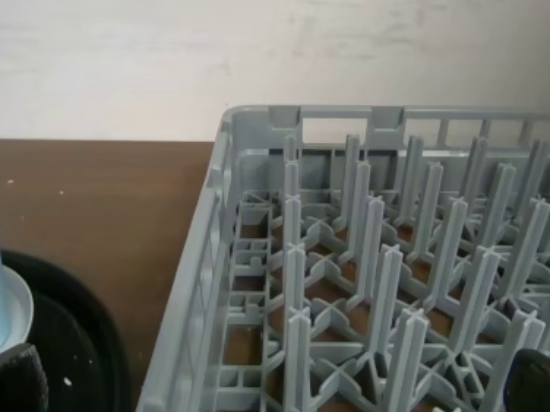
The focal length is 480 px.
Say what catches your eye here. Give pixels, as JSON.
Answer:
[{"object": "rack", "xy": [464, 272]}]

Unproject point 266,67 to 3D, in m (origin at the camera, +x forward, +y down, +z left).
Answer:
(0.581, -0.170, 0.010)

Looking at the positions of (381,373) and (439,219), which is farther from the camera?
(439,219)

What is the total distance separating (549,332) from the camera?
0.294 m

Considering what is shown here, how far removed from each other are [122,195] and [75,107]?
0.185 metres

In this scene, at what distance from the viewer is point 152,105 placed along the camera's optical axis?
611 millimetres

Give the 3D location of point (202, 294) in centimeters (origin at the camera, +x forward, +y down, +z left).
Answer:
(24.6, 4.6, 3.8)

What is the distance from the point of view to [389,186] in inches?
18.75

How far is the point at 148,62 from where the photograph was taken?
1.907 feet

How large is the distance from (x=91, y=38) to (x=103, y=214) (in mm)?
237

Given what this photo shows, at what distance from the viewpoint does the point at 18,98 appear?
0.609 meters

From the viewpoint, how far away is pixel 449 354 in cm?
29.7

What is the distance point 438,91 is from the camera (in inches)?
23.26

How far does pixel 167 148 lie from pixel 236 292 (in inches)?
12.57

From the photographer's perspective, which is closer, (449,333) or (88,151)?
(449,333)

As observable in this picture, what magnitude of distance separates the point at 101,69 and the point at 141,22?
0.081m

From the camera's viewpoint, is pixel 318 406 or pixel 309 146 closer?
pixel 318 406

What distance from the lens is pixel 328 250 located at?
0.409m
